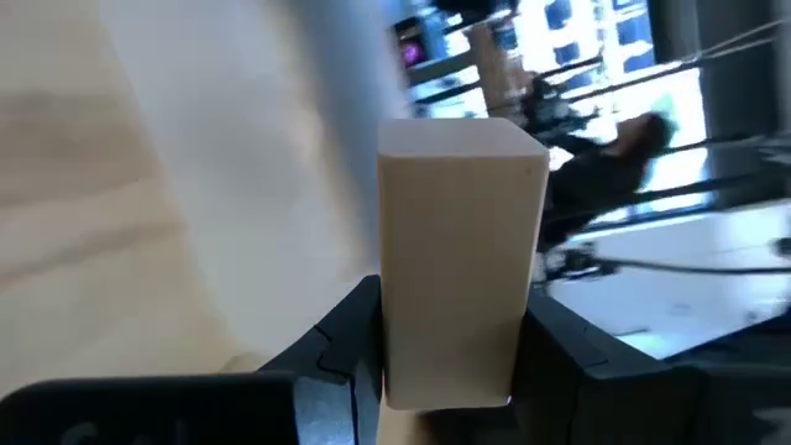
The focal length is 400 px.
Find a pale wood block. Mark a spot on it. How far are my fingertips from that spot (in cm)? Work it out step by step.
Where the fingertips would meet: pixel (436, 296), depth ≈ 11.0 cm
Pale wood block: pixel (457, 247), depth ≈ 7.5 cm
Ahead = object depth - fingertip depth = 7.5 - 11.0 = -3.5 cm
Right of the fingertips ≈ 0.1 cm
Down from the fingertips ≈ -1.5 cm
Distance = √(ahead² + right² + down²) = √((-3.5)² + 0.1² + (-1.5)²) = 3.8 cm
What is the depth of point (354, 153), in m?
0.265
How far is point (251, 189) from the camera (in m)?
0.173
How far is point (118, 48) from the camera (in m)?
0.131
